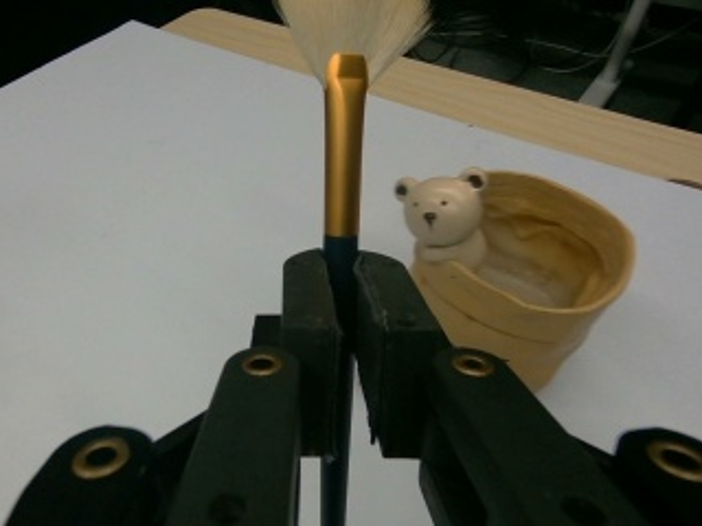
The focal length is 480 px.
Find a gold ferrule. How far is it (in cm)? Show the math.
Position in the image: (347, 71)
Opposite edges: (346, 55), (346, 235)
Apparent span = 235 - 55 = 180 px
Actual span: about 3.1 cm
Distance = focal length * actual span / apparent span = 480 * 3.1 / 180 = 8.3 cm
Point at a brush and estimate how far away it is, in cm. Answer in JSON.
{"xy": [354, 33], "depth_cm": 8.2}
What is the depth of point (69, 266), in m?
0.30
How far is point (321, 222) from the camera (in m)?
0.31
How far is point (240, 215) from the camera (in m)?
0.31
